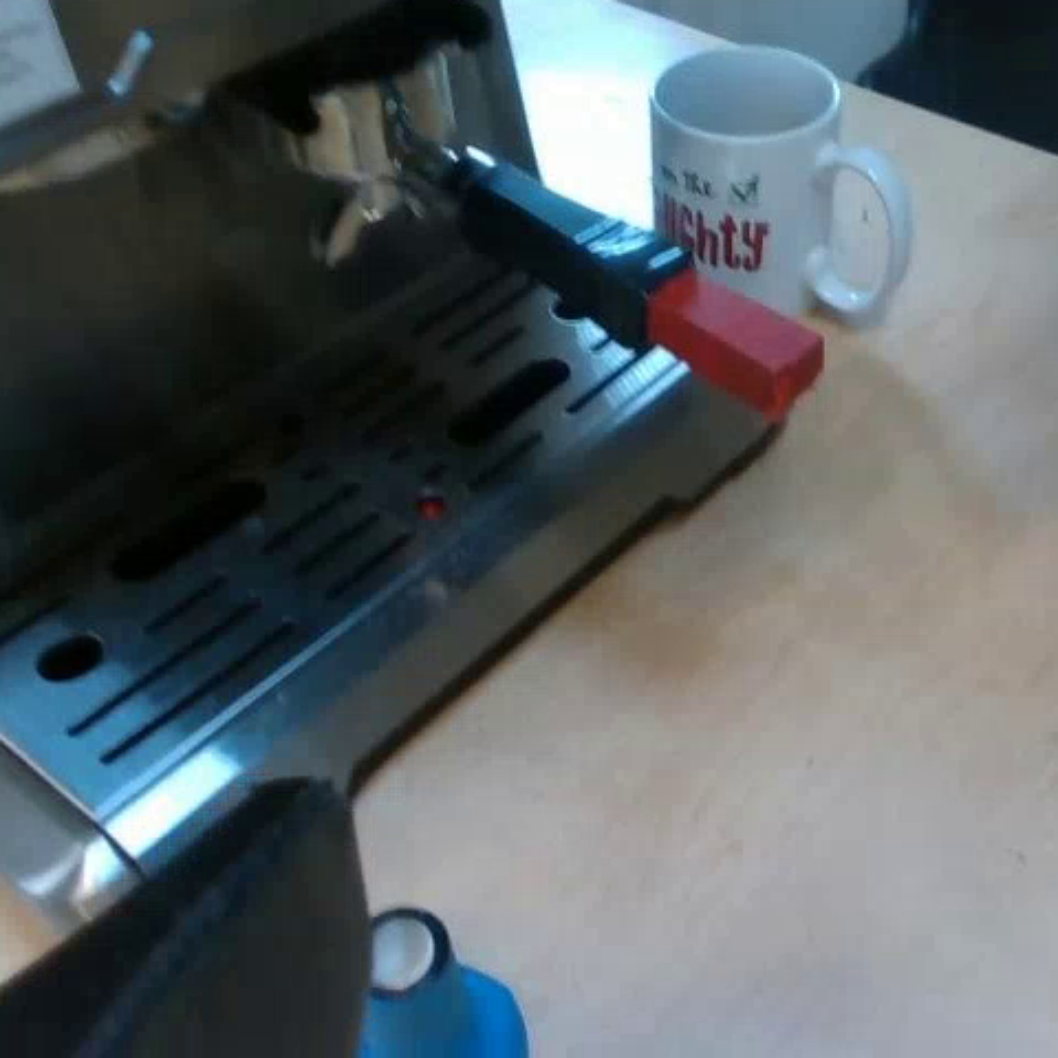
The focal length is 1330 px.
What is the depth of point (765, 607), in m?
0.49
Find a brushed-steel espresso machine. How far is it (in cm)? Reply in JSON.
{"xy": [311, 450], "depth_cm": 46.1}
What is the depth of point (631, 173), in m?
0.69
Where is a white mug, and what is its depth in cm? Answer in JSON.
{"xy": [748, 155], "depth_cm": 53.7}
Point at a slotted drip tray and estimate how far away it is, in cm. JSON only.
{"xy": [126, 666], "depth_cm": 39.4}
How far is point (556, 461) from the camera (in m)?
0.46
